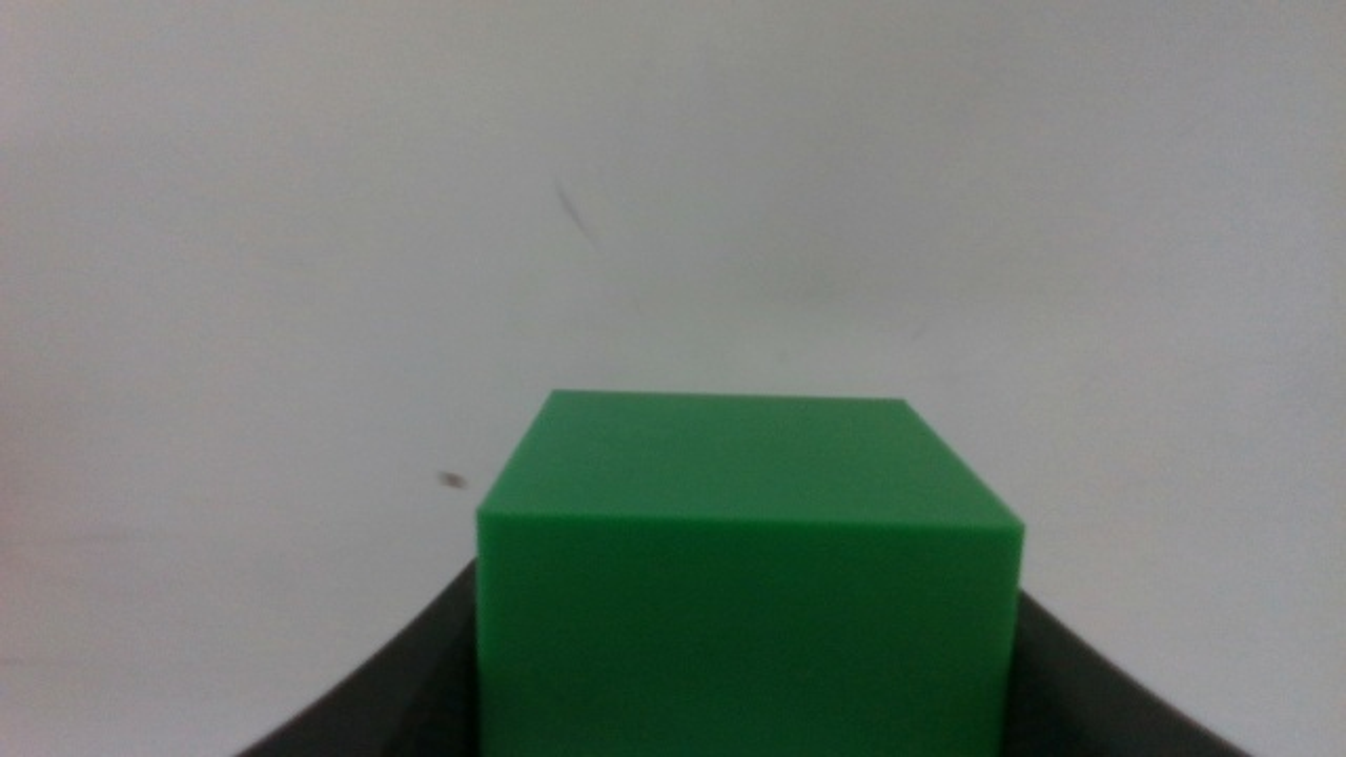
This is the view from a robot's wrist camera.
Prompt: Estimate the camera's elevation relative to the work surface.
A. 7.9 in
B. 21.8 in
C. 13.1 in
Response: A

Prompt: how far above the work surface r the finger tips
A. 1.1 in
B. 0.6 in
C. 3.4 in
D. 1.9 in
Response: C

